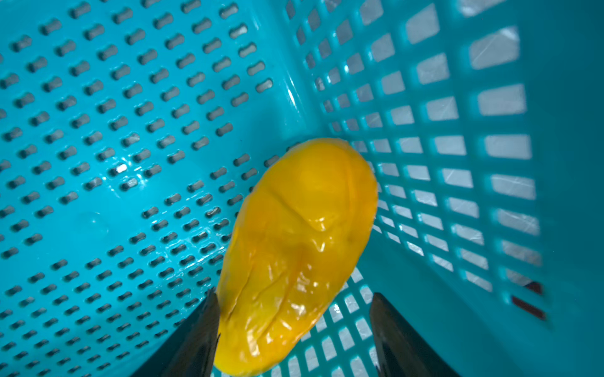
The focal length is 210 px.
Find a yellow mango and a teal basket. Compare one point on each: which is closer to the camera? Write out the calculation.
Yellow mango: pixel (294, 254), depth ≈ 8.6 cm
Teal basket: pixel (131, 131), depth ≈ 11.1 cm
Depths: 8.6 < 11.1
Closer to the camera: yellow mango
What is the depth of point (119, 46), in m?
0.101
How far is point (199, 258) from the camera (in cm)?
13.6
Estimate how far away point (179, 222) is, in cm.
12.8
